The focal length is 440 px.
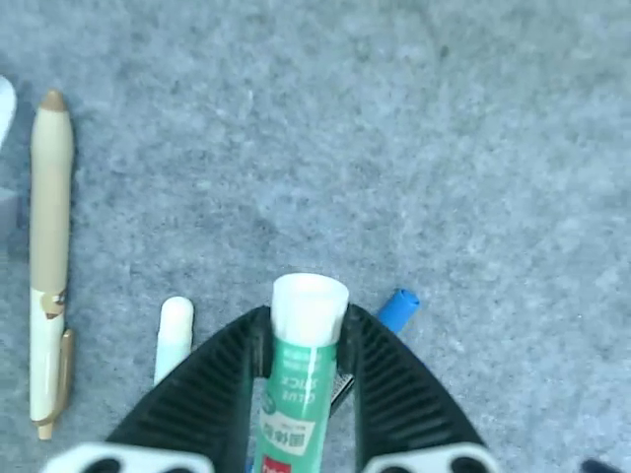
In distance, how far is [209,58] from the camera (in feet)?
0.43

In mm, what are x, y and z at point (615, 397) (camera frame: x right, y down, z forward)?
(117, 65, 180)

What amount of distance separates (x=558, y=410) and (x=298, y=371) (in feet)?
0.42

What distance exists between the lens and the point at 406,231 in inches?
5.97

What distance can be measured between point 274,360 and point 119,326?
3.26 inches

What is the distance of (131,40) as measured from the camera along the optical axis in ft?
0.43

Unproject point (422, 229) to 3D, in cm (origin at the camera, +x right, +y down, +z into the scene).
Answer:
(3.2, -0.3, 15.1)

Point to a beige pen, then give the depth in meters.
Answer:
[49, 247], 0.148 meters

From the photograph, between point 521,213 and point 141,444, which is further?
point 521,213

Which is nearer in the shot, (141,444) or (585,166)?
(141,444)

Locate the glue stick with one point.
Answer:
(297, 404)

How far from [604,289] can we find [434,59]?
0.10 m

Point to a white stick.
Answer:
(175, 338)

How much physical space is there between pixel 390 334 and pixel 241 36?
0.308 ft

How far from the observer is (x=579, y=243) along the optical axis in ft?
0.50

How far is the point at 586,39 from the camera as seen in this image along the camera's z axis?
127 mm

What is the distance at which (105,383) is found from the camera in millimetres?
182

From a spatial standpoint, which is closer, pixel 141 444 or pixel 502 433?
pixel 141 444

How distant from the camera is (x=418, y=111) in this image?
13.6 centimetres

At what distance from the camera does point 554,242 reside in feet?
0.50
